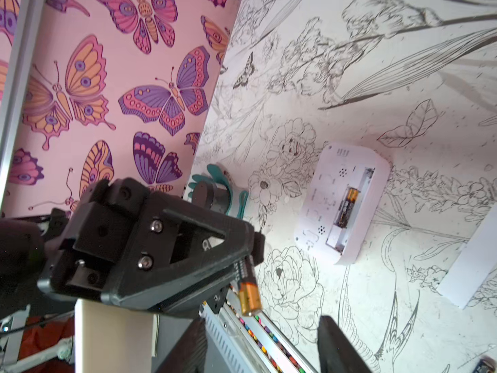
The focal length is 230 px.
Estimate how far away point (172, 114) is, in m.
0.693
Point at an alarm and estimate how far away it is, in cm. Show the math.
Location: (329, 197)
Opposite edges: (307, 190), (374, 215)
Apparent span = sqrt((374 - 307)**2 + (215 - 190)**2) = 72 px
Real span ~ 8.6 cm
Distance = focal length * real span / apparent span = 230 * 8.6 / 72 = 27.5 cm
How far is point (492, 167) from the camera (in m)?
0.217
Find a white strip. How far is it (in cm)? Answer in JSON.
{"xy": [483, 254], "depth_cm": 21.0}
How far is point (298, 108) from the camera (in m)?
0.411
